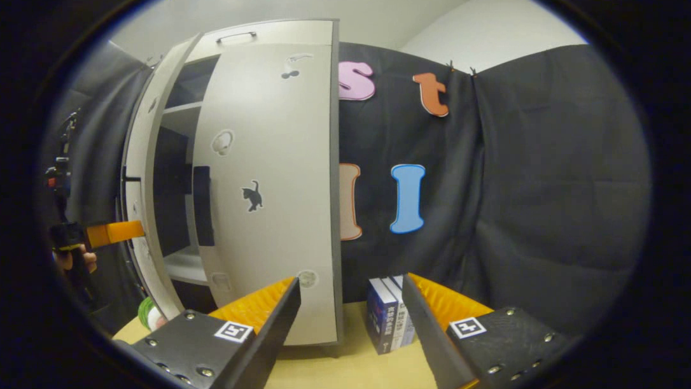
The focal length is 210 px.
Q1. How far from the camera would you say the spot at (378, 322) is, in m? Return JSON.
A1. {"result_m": 0.465}

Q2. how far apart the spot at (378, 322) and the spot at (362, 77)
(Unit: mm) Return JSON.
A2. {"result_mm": 1000}

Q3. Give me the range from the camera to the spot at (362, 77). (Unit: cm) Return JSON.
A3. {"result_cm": 72.3}

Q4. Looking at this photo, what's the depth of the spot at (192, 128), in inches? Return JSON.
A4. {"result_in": 17.9}

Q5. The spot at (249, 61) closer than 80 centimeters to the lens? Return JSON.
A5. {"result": true}

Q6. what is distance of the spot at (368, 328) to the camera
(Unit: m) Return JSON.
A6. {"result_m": 0.578}

